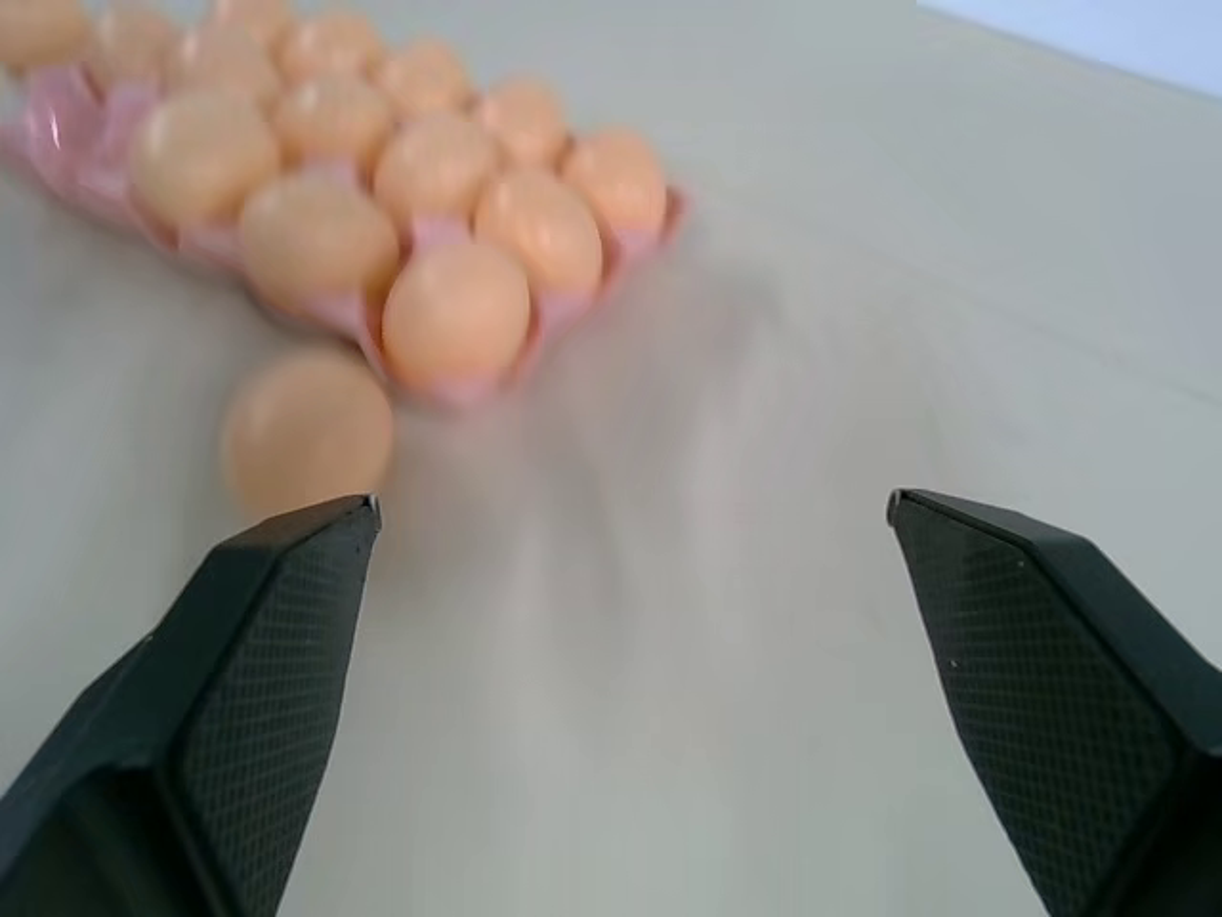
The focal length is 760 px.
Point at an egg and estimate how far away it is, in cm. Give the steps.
Pixel: (308, 434)
Edges: (219, 449), (392, 408)
Apparent span = sqrt((392 - 219)^2 + (449 - 408)^2) = 178 px
True span: about 4.2 cm
Depth = focal length * true span / apparent span = 760 * 4.2 / 178 = 17.9 cm
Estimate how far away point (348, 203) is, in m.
0.217
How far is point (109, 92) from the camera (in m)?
0.260
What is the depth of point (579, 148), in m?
0.254
